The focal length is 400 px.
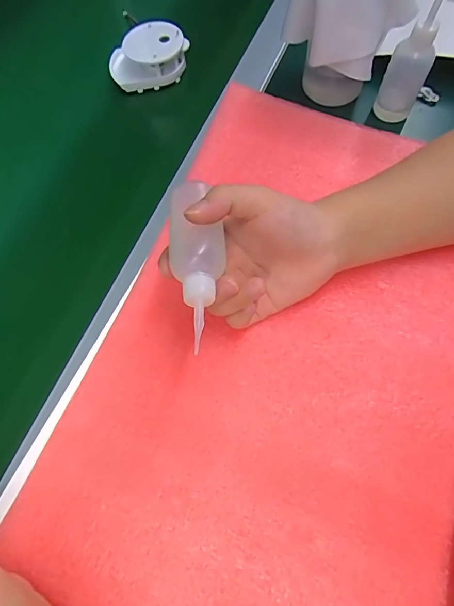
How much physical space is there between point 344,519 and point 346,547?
0.016m

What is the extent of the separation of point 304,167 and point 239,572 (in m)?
0.317

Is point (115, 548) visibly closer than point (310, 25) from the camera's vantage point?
Yes

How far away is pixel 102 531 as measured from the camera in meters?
0.256

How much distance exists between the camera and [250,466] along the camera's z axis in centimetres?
27.0

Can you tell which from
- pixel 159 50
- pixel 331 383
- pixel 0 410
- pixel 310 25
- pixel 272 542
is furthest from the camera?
pixel 0 410

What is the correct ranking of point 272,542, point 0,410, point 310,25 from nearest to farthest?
point 272,542, point 310,25, point 0,410

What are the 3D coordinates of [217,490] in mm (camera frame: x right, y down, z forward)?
(-6, 122, 263)

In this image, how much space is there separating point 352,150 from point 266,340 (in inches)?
7.95

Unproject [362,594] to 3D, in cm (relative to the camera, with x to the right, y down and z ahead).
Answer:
(8.0, 17.2, 23.9)

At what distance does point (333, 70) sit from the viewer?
0.384m

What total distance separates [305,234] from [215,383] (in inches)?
4.79

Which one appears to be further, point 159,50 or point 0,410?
point 0,410

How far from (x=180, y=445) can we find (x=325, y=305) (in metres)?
0.150

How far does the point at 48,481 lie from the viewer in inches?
10.64

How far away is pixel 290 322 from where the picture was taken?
31.1 cm

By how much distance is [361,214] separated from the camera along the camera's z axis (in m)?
0.285

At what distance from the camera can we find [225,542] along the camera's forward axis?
0.825 ft

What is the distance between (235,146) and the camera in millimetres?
374

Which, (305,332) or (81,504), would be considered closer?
(81,504)

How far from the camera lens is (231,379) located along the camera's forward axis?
29.2 centimetres

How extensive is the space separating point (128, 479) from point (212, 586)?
0.267 feet

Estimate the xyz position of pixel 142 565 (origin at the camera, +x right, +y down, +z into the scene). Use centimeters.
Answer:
(-5.2, 16.1, 24.8)
